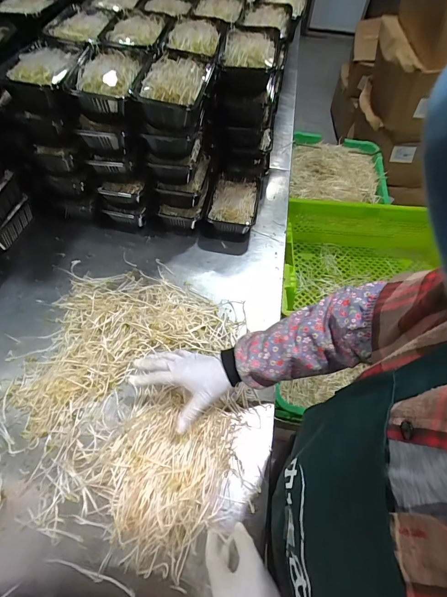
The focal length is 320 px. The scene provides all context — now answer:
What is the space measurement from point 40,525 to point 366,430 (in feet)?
1.666

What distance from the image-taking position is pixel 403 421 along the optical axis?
9.85 inches

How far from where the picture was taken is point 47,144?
0.672 metres

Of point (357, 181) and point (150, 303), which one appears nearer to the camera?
point (150, 303)

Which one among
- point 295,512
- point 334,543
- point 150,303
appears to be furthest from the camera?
point 150,303

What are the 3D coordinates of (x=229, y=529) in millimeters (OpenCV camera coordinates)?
(9, 358, 500)

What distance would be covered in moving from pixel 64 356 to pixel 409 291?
580 mm

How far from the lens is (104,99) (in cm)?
56.8

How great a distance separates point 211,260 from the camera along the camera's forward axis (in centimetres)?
78.1

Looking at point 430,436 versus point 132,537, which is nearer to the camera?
point 430,436

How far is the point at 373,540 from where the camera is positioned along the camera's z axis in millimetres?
238

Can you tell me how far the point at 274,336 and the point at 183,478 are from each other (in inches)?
10.45

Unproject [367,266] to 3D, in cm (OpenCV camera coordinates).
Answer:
(49.4, -11.0, 110.4)

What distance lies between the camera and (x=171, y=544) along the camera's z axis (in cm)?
48.3

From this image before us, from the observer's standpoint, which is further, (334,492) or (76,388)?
(76,388)

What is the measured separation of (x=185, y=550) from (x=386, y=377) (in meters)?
0.411

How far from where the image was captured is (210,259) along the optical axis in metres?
0.783

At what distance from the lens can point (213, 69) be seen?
0.639m

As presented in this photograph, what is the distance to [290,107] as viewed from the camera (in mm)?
1190

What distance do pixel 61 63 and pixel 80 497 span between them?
77.3cm

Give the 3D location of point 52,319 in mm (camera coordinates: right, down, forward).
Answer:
(-358, 44, 674)

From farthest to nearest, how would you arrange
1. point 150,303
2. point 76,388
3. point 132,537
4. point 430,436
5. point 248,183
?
point 248,183
point 150,303
point 76,388
point 132,537
point 430,436

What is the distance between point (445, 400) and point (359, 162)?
4.706 ft
